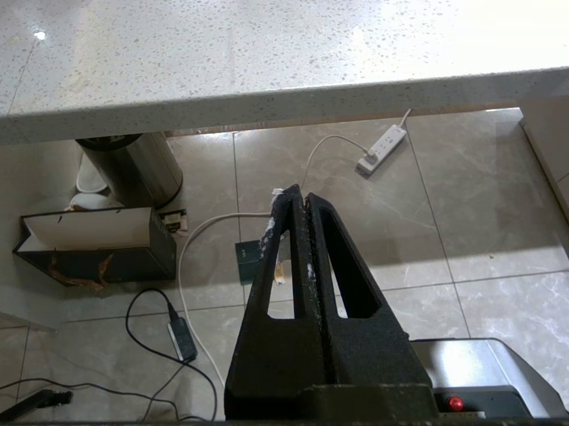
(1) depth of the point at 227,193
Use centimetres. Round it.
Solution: 124
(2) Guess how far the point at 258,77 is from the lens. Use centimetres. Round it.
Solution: 33
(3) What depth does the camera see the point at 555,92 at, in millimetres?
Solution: 374
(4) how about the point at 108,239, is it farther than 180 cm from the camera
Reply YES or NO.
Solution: NO.
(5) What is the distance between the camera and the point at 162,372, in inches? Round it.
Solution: 39
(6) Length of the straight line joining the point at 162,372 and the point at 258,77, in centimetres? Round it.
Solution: 91
